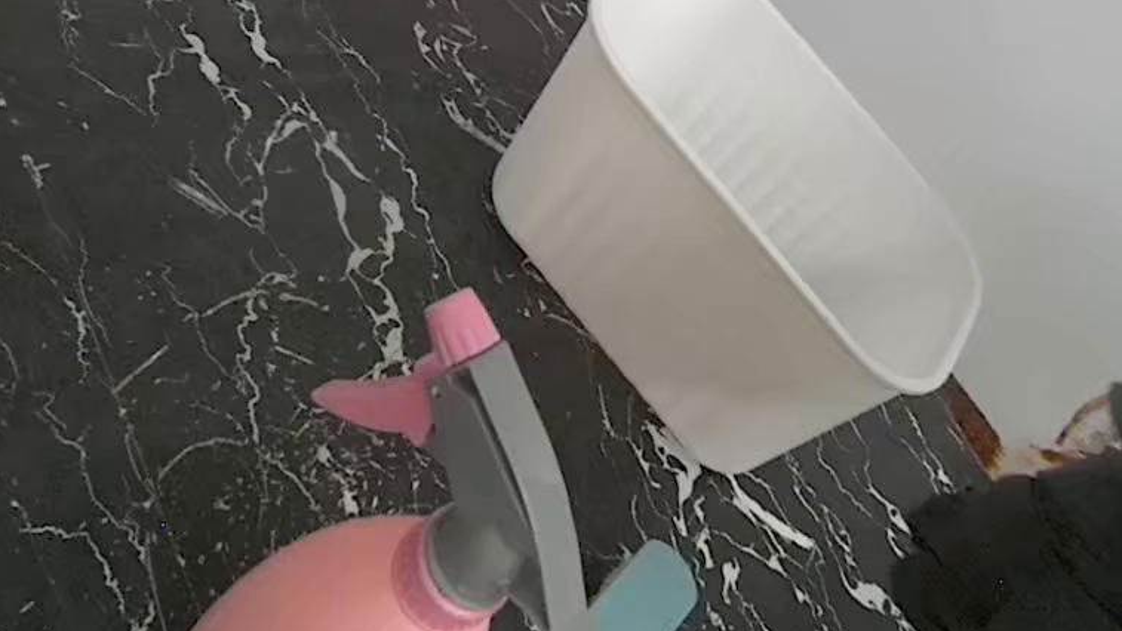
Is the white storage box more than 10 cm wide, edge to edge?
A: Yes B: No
A
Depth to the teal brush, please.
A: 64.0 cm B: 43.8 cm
B
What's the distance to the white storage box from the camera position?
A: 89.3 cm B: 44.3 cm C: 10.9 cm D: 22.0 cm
B
